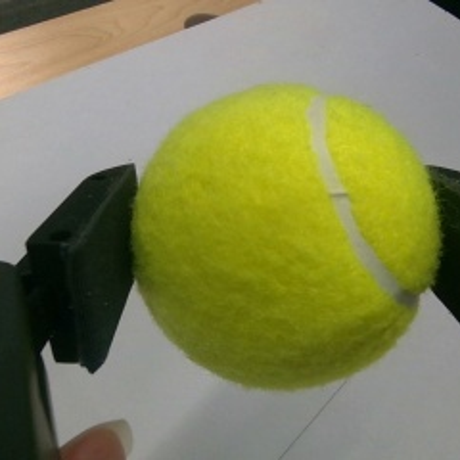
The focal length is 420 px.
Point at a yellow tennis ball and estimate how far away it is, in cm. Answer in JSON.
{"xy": [286, 232], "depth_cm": 6.0}
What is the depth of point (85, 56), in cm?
37.4
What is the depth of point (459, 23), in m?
0.483
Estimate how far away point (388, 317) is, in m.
0.067
